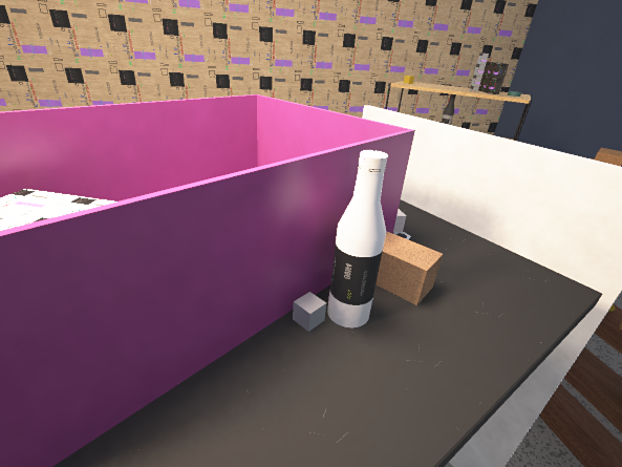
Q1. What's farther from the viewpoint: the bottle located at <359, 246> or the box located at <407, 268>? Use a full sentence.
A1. When the bottle located at <359, 246> and the box located at <407, 268> are compared by camera distance, the farther is the box.

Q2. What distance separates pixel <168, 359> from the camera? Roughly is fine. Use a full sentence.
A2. The camera is separated from pixel <168, 359> by 34 cm.

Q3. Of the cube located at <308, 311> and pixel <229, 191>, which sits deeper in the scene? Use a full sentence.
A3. Between the cube located at <308, 311> and pixel <229, 191>, the object deeper in the scene is the cube located at <308, 311>.

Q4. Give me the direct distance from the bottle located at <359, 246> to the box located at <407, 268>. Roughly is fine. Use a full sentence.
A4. Taking depth into account, the bottle located at <359, 246> and the box located at <407, 268> are 14 cm apart.

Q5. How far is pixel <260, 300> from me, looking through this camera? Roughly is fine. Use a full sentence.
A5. Judging by eye, pixel <260, 300> is 42 cm from the camera.

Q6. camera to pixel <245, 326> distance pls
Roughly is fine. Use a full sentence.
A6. In this image, the depth of pixel <245, 326> is roughly 42 cm.

